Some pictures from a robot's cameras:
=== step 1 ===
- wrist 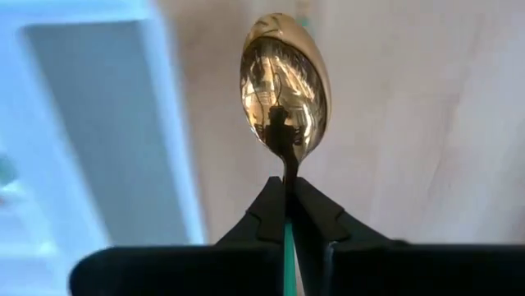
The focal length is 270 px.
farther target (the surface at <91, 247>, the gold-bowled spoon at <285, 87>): the surface at <91, 247>
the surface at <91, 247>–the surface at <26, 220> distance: 62 mm
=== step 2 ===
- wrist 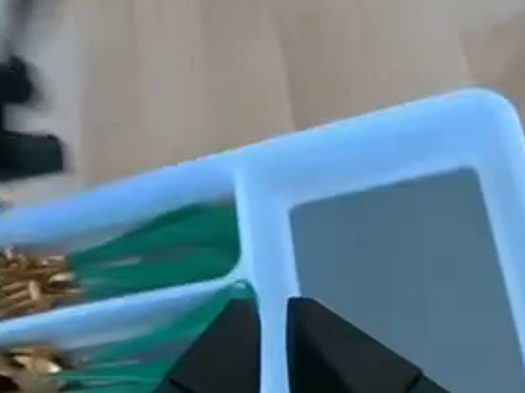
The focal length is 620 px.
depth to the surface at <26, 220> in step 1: 207 mm
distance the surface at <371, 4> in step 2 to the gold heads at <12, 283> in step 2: 263 mm
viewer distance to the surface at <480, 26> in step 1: 166 mm
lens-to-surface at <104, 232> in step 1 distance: 260 mm
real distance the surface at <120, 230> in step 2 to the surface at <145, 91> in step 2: 99 mm
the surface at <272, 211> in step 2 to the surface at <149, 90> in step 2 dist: 131 mm
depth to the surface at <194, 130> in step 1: 209 mm
